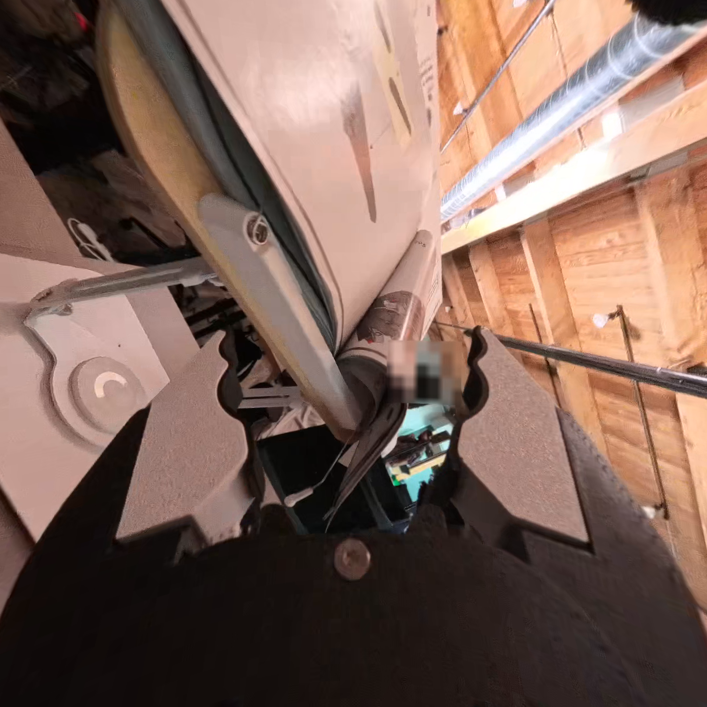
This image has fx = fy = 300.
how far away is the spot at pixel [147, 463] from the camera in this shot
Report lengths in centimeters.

Somewhere near 6.9 cm.

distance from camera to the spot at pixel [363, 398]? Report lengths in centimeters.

I'd say 24.0 cm.

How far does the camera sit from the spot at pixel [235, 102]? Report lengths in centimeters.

Maybe 10.1 cm.

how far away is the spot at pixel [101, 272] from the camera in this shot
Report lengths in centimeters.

Roughly 28.9 cm from the viewpoint.

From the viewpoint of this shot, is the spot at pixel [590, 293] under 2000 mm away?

no

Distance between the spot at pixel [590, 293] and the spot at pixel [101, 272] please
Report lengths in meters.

That's roughly 3.825 m.

